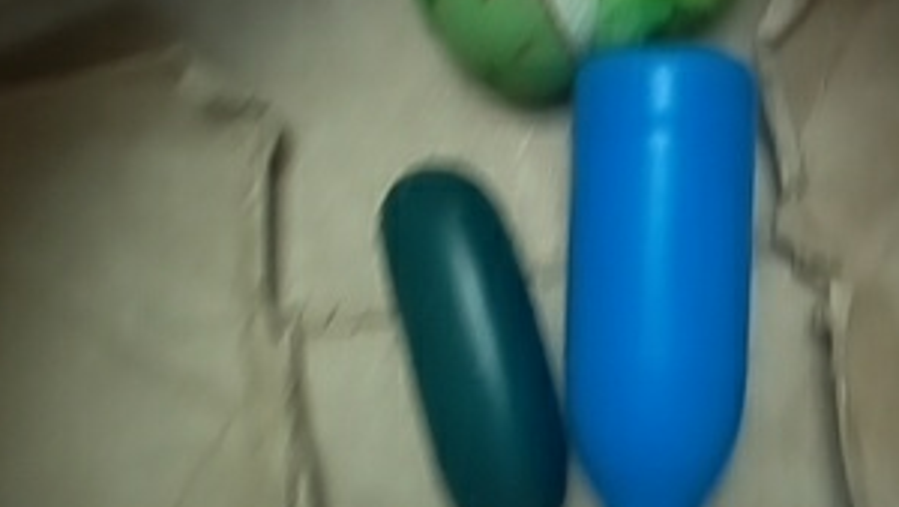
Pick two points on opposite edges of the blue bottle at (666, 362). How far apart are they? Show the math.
Physical span ≈ 3.2 cm
Edges: (568, 360), (745, 365)
Apparent span = sqrt((745 - 568)^2 + (365 - 360)^2) = 177 px
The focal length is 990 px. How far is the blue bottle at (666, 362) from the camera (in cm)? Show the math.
Depth = focal length * physical span / apparent span = 990 * 3.2 / 177 = 17.9 cm
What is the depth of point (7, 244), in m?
0.197
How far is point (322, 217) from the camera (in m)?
0.199
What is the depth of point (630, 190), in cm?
17.2
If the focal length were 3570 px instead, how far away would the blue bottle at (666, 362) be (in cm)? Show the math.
Depth = focal length * physical span / apparent span = 3570 * 3.2 / 177 = 64.5 cm
